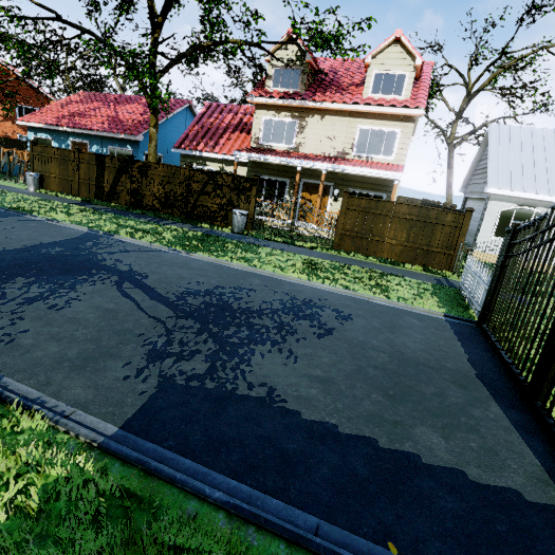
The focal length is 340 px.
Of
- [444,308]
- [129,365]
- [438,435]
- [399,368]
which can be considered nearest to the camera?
[438,435]

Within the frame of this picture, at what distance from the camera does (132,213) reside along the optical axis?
15.9 metres

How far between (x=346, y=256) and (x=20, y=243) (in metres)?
10.8

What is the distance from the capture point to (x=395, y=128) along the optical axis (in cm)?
1581

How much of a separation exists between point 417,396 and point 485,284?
4.95 m

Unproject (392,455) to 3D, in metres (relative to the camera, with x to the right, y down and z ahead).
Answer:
(1.29, 1.99, 3.95)

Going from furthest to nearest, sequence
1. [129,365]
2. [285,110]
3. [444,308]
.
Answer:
[285,110] > [444,308] > [129,365]

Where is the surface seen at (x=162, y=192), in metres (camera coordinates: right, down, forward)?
(-5.59, -4.12, 16.03)

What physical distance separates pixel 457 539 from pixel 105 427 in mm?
3541

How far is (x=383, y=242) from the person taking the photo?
13.4 m

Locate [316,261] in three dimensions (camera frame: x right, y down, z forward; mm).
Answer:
(1372, -590, 12023)

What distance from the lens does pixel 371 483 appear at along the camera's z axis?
11.6 feet

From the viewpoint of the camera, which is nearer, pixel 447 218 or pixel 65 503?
pixel 65 503

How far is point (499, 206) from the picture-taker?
1566cm

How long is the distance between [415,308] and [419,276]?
3.46 metres

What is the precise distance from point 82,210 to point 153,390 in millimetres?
13144

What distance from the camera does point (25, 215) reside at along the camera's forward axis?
12.7 meters

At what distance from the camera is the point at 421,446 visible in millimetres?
4152

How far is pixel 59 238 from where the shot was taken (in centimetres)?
1025

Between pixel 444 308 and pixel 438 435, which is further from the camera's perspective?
pixel 444 308

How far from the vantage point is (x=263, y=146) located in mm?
17921

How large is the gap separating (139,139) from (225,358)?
19838mm

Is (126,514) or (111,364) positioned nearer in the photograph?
(126,514)
